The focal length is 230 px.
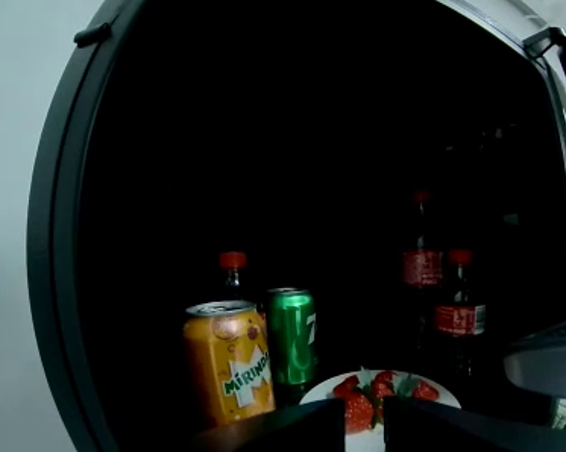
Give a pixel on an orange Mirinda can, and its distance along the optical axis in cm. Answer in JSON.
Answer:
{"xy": [226, 366], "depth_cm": 13.5}

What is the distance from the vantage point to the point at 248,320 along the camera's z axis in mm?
151

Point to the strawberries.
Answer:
[386, 386]

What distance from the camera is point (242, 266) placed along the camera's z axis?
0.227 m

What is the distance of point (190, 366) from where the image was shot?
5.49 inches

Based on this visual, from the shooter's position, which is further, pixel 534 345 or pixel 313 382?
pixel 313 382

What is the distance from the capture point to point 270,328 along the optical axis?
0.235 m

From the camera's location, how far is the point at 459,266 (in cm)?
18.3

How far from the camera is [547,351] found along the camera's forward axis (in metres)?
0.048

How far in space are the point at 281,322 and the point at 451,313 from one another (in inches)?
6.95

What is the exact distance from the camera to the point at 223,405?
129 millimetres

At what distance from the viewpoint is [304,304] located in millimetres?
234

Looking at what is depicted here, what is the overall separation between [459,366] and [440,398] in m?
0.052

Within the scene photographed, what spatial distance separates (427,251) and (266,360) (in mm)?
205

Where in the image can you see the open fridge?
(69,194)

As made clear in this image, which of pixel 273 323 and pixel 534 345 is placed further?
pixel 273 323

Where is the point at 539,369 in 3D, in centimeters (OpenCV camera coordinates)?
(11.7, 6.3, 4.8)

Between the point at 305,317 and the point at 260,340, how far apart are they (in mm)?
90

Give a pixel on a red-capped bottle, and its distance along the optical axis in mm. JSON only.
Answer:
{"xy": [229, 266], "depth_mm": 224}

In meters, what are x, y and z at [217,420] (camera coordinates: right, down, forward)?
(-0.055, 0.127, 0.128)
